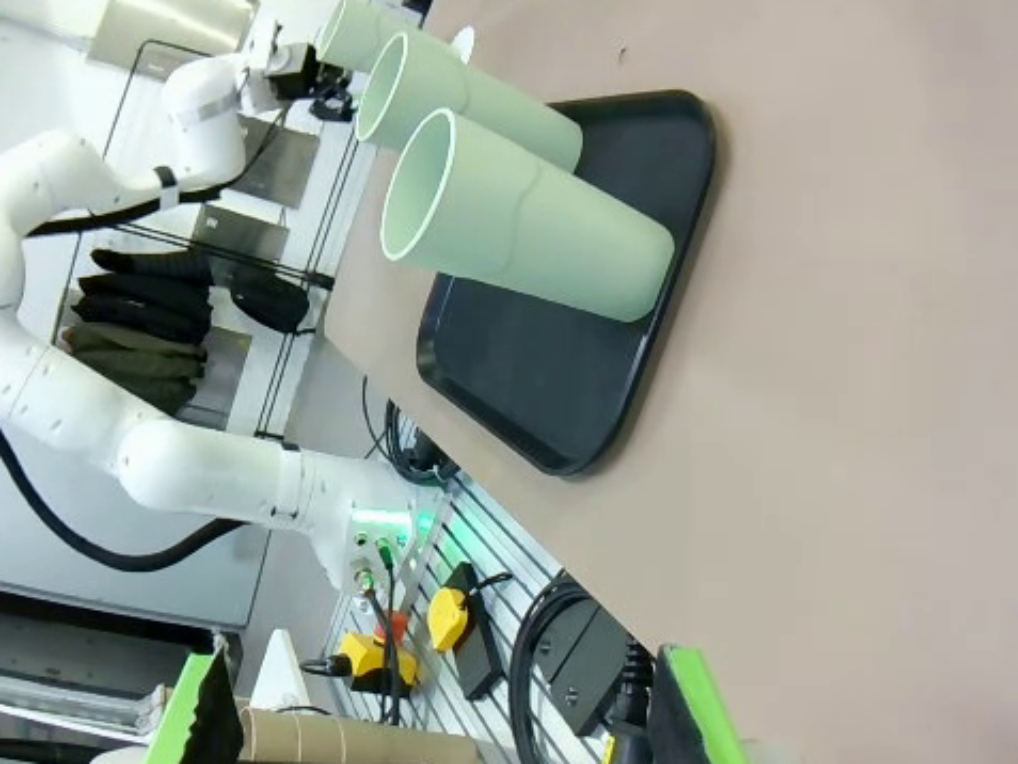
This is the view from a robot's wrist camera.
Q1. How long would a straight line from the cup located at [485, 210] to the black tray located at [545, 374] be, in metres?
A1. 0.192 m

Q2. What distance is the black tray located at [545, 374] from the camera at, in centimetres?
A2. 54.7 cm

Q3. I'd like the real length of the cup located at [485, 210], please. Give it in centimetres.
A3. 16.9 cm

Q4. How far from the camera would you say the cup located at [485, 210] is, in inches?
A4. 14.8 in

